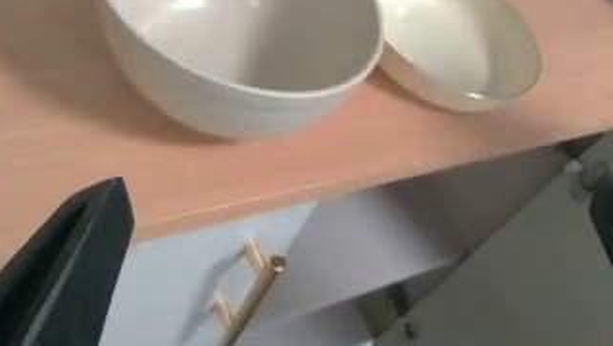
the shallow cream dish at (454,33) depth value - 0.476 m.
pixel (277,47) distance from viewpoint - 0.374 m.
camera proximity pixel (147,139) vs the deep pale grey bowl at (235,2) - Pixel (147,139).
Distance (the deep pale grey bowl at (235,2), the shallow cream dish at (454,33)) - 0.187 m.
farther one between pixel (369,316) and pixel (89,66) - Pixel (369,316).
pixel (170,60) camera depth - 0.255 m.
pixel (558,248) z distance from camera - 0.709 m.
